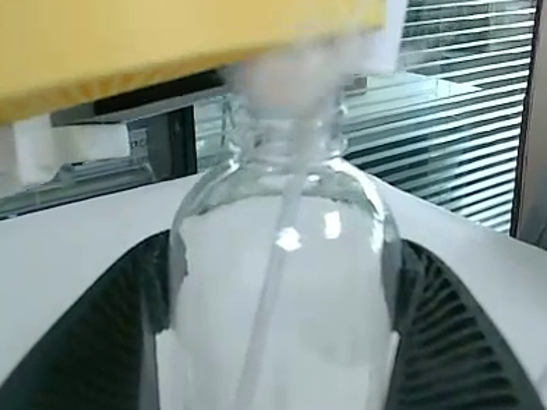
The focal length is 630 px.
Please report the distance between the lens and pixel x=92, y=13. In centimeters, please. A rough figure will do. roughly 8 cm
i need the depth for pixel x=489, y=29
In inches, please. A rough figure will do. roughly 44 in
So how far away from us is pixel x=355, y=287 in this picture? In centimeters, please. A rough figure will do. roughly 12 cm
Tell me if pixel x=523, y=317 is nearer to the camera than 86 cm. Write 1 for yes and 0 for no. 1
